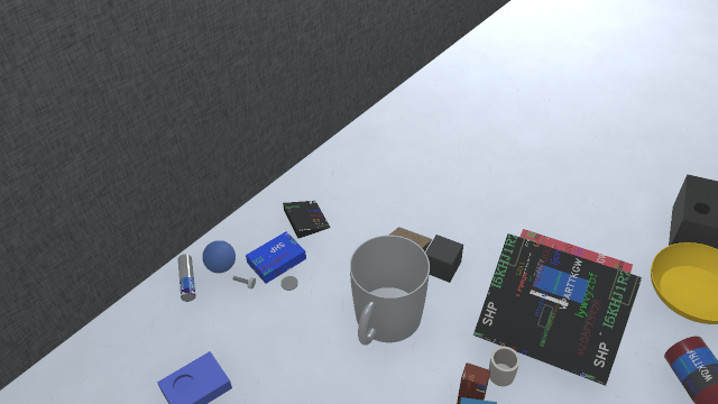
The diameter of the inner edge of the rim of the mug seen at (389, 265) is 8.9 cm.
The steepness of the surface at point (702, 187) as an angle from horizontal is 0 degrees.
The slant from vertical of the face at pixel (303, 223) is 71 degrees.
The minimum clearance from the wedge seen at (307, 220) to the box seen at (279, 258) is 1.2 cm.
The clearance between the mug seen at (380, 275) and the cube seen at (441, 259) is 3.6 cm.
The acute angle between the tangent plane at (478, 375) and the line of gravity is 90 degrees.
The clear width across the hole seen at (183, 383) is 2.4 cm.
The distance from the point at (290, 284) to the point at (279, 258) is 3.6 cm.
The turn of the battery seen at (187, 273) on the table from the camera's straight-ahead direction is 12 degrees.
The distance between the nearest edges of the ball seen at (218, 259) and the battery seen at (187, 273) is 1.7 cm.
